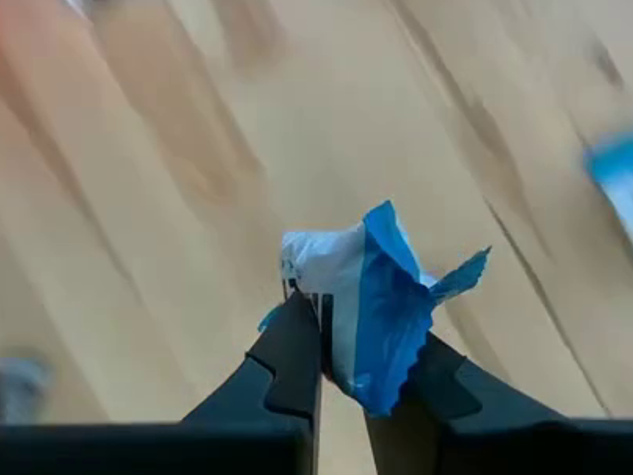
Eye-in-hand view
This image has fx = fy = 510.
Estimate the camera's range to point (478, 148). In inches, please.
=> About 10.0 in
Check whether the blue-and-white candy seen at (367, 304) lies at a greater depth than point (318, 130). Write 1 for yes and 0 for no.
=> 0
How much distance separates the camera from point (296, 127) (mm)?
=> About 256 mm
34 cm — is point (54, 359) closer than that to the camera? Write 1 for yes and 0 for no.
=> 1
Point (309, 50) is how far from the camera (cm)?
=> About 25.6 cm
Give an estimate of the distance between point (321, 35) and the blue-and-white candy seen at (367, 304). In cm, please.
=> About 21.2 cm
